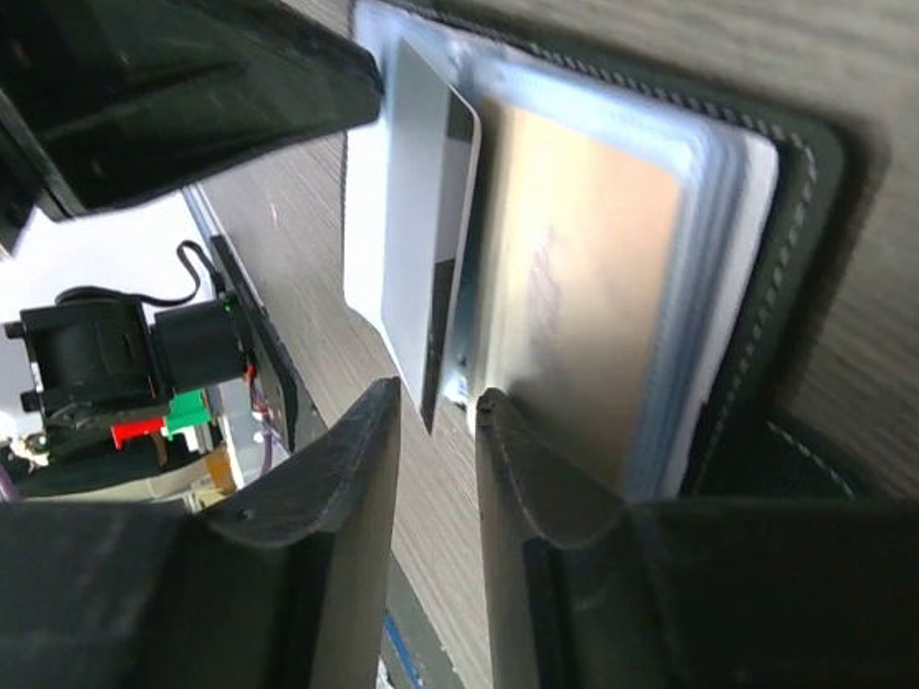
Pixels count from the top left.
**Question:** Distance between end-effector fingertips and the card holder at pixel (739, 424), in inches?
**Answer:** 2.8

